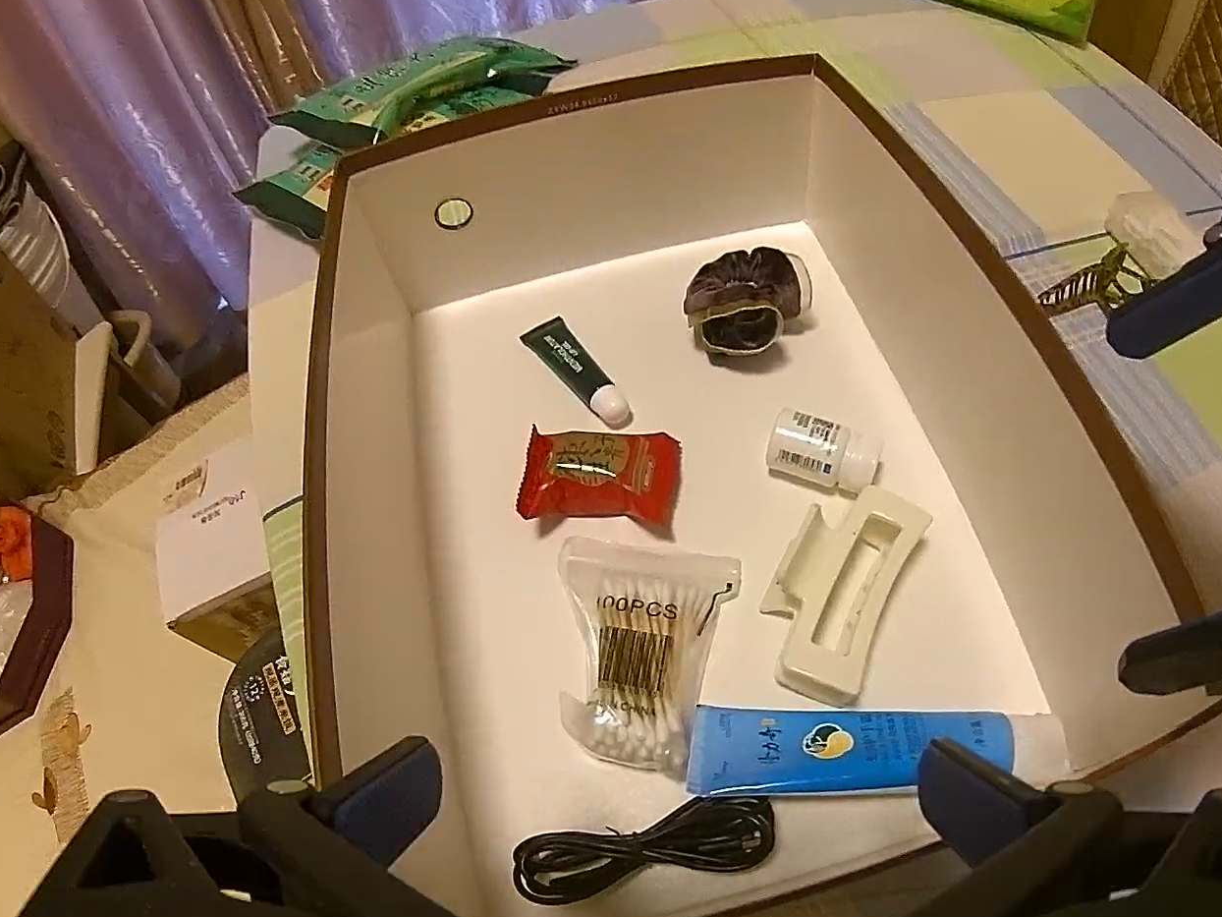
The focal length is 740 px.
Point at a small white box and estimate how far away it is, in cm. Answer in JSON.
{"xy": [211, 559], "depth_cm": 43.0}
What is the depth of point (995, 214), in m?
0.402
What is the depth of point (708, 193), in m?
0.363
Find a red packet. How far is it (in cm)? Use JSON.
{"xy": [577, 475], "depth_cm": 29.9}
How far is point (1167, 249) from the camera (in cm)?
35.6
